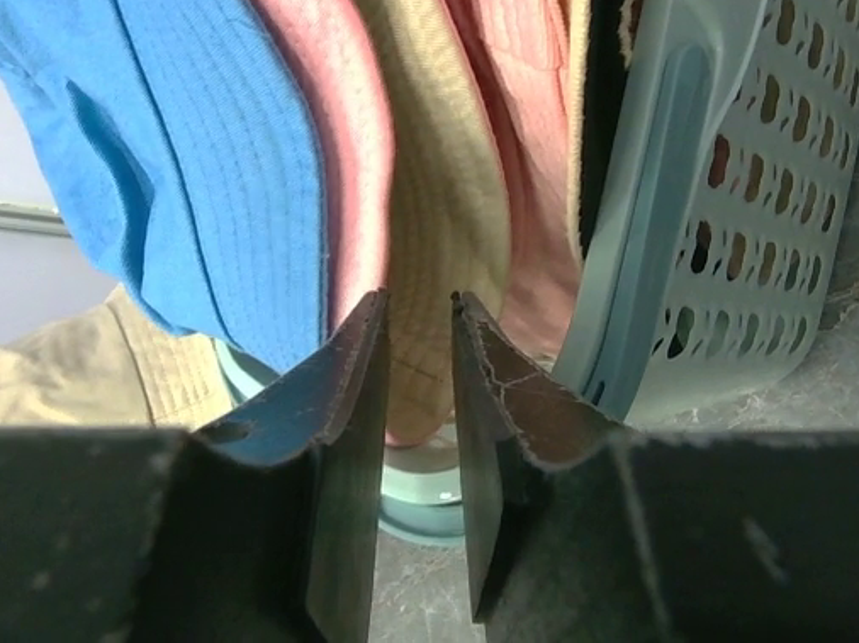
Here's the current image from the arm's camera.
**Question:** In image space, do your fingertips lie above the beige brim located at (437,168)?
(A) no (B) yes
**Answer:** (A) no

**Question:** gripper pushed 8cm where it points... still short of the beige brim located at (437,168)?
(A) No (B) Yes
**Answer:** (A) No

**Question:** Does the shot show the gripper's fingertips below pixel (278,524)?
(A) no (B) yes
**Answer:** (A) no

